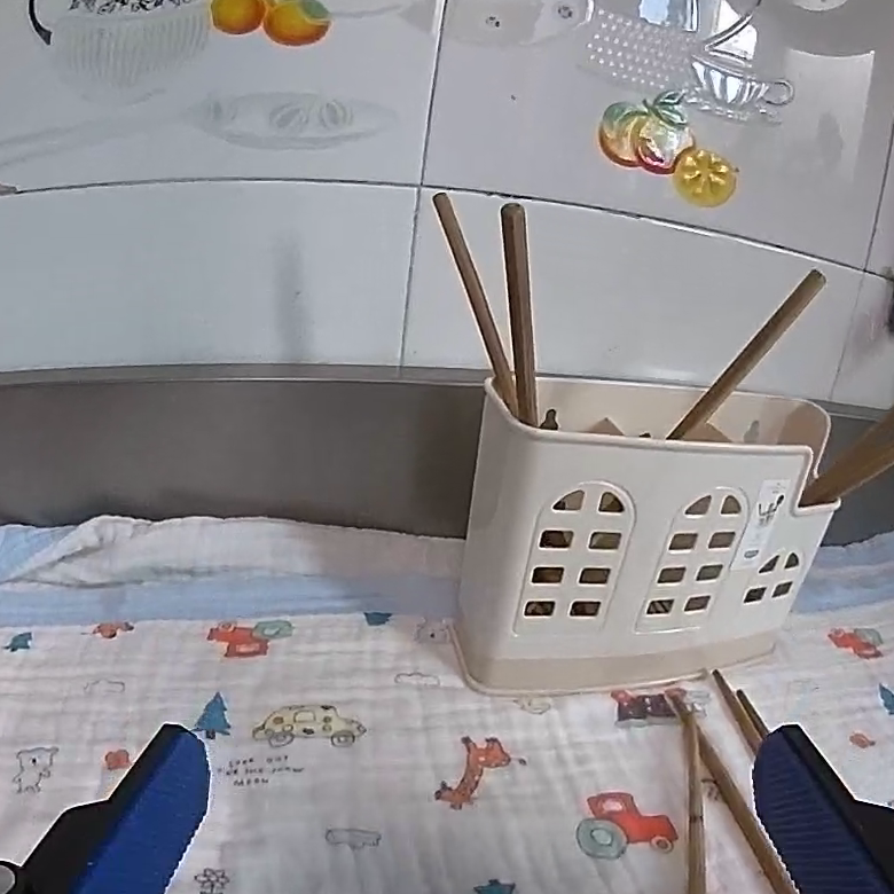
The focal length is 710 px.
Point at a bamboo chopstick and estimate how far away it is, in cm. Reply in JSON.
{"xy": [526, 416], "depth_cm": 27.0}
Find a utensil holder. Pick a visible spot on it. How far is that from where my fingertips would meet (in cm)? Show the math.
Where the fingertips would meet: pixel (479, 719), depth ≈ 13.1 cm
Utensil holder: pixel (621, 562), depth ≈ 31.4 cm
Ahead = object depth - fingertip depth = 31.4 - 13.1 = 18.3 cm
Right of the fingertips ≈ 6.4 cm
Down from the fingertips ≈ -2.2 cm
Total distance = √(ahead² + right² + down²) = √(18.3² + 6.4² + (-2.2)²) = 19.5 cm
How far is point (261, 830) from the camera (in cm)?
25.3
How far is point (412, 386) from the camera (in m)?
0.389
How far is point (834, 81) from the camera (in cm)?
36.3
